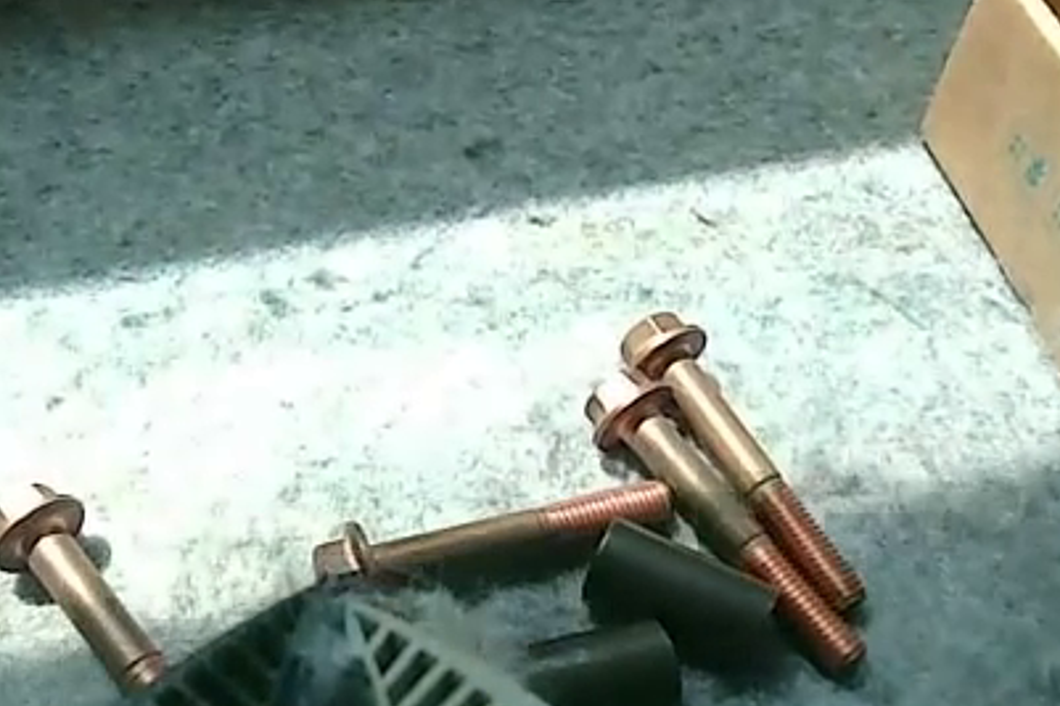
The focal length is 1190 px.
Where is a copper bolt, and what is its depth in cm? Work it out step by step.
Location: (580, 519)
Opposite edges: (312, 558), (670, 506)
Apparent size = sqrt((670 - 312)**2 + (558 - 506)**2) = 362 px
True size ~ 7.5 cm
Depth = focal length * true size / apparent size = 1190 * 7.5 / 362 = 24.7 cm
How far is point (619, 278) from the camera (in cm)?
29.2
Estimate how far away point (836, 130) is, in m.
0.325
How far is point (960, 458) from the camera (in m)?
0.260
